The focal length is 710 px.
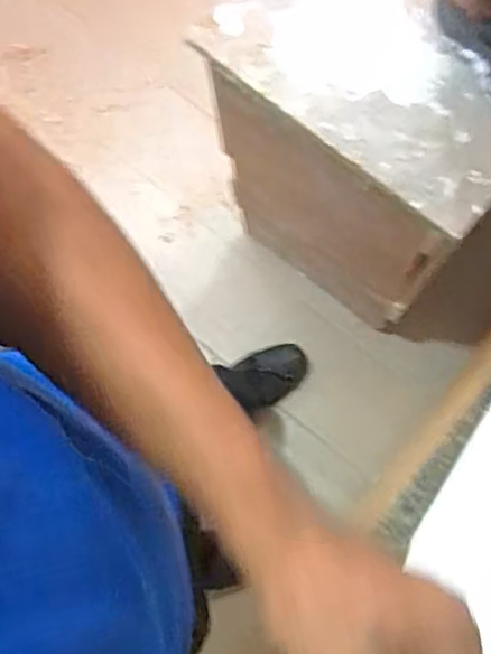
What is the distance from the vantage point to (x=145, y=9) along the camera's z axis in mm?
1672

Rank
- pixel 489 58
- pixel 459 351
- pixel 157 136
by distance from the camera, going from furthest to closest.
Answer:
pixel 157 136, pixel 459 351, pixel 489 58

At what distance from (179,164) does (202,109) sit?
5.17 inches

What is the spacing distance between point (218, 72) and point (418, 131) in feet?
0.911

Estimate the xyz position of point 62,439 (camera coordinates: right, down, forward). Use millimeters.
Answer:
(-83, 52, 333)

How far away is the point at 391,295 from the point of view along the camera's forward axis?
120.9cm

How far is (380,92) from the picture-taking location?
924mm

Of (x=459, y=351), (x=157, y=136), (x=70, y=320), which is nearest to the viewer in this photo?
(x=70, y=320)

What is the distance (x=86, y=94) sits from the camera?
163.5 centimetres

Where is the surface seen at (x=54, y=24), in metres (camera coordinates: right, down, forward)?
(-0.427, -0.686, 1.683)

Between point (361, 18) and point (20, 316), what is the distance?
2.502 feet

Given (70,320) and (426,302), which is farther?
(426,302)

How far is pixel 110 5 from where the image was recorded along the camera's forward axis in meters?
1.682

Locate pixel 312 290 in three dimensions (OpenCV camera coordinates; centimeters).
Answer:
(13.7, -7.2, 141.7)

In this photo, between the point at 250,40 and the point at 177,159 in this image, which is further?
the point at 177,159

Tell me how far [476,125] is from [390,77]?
0.128m

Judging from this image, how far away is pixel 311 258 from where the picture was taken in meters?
1.365

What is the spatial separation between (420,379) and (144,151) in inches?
31.40

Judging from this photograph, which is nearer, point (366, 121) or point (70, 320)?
point (70, 320)

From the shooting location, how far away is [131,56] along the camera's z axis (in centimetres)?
164.8

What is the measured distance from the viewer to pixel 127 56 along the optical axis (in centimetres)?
165.0

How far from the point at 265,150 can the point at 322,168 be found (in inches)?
5.22

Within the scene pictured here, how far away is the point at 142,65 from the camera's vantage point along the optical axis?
64.31 inches
